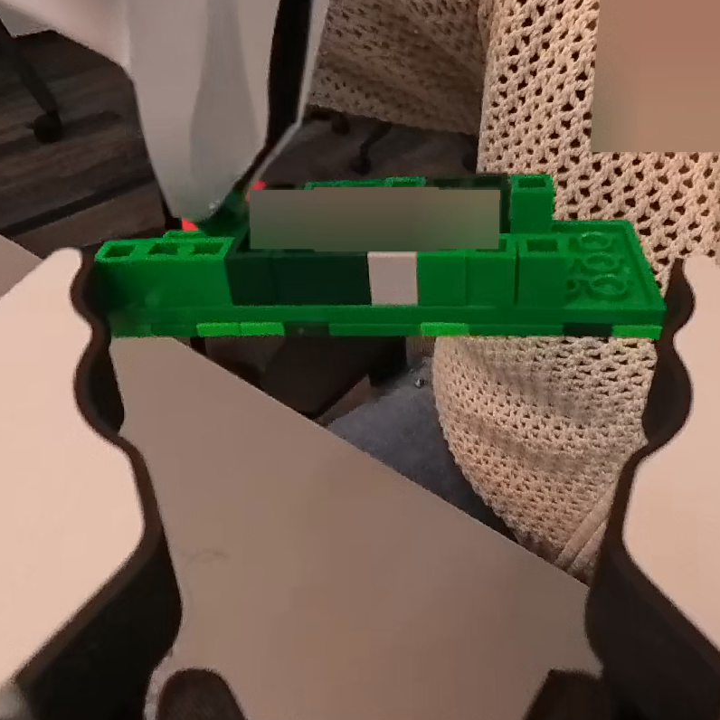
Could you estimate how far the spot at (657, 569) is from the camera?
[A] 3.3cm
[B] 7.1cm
B
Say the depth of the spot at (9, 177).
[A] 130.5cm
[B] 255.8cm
B
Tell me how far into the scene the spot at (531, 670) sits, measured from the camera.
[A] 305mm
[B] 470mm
A
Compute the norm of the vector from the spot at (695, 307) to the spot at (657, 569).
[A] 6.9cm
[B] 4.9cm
B
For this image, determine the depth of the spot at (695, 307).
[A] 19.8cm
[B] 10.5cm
B
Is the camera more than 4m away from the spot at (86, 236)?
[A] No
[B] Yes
A
